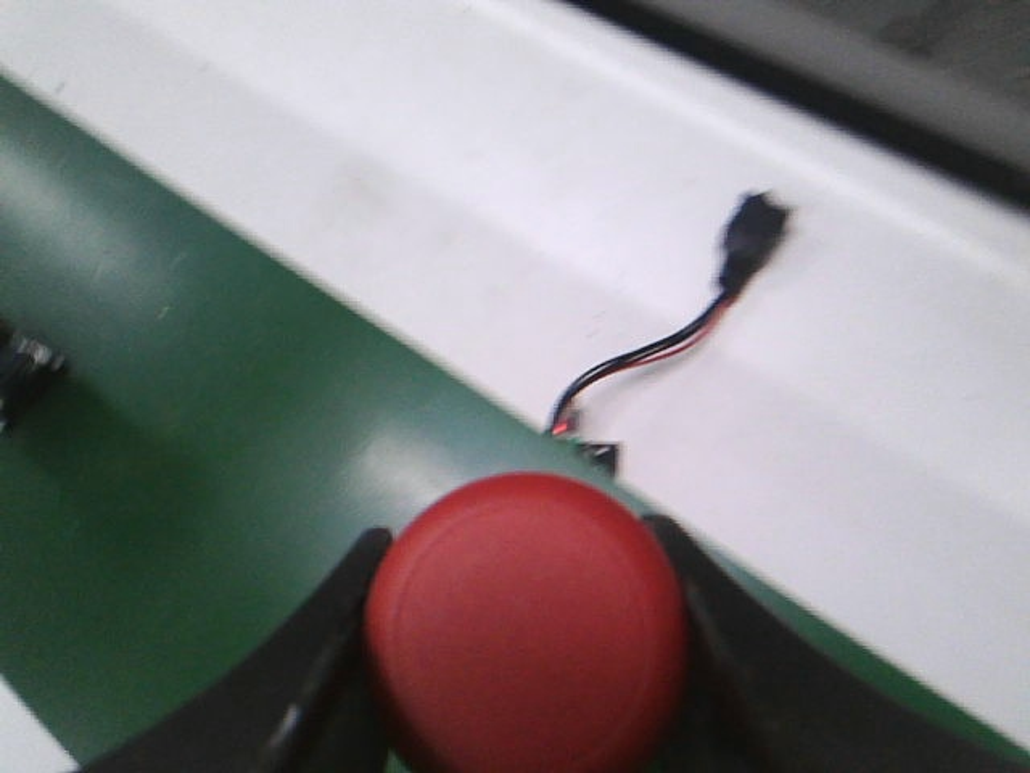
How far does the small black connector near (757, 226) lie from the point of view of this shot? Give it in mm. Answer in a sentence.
Looking through the camera, the small black connector near (757, 226) is about 298 millimetres away.

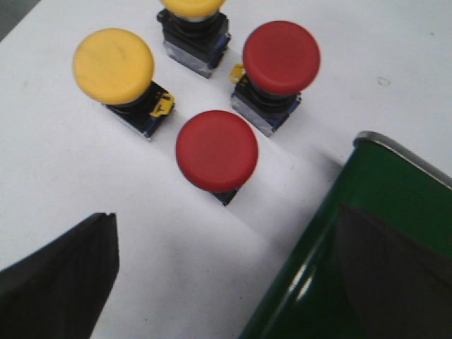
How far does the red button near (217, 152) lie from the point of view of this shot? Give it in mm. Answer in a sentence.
Looking through the camera, the red button near (217, 152) is about 158 millimetres away.

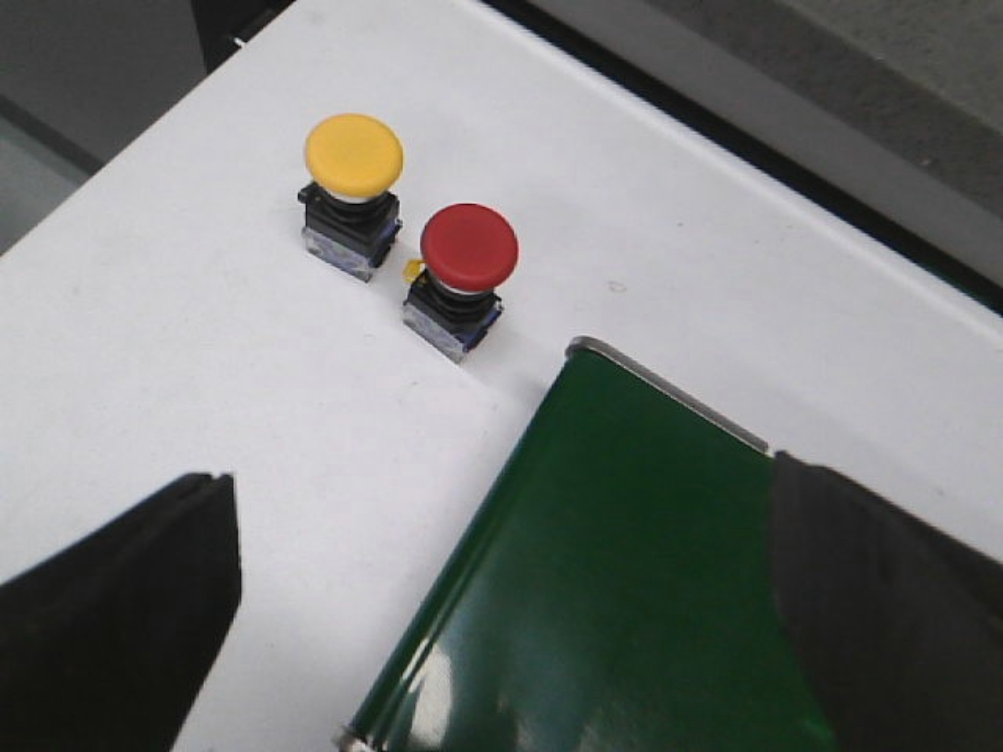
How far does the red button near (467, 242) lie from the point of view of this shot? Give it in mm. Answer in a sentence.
Looking through the camera, the red button near (467, 242) is about 299 millimetres away.

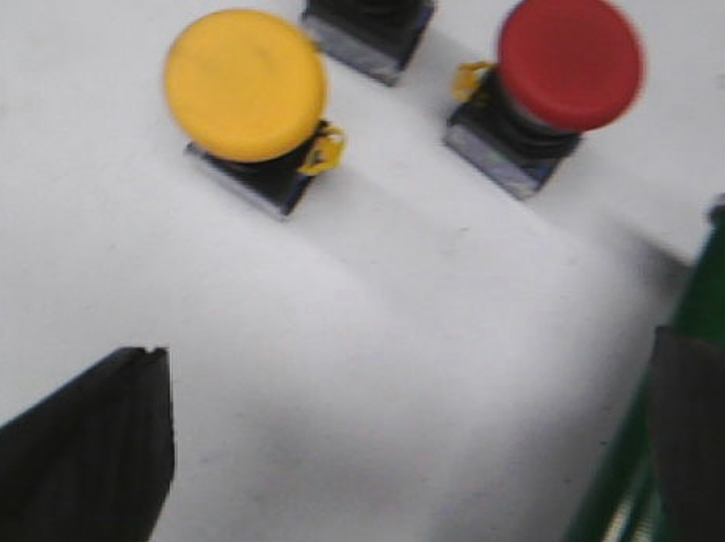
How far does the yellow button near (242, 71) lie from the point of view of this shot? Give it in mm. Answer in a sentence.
Looking through the camera, the yellow button near (242, 71) is about 184 millimetres away.

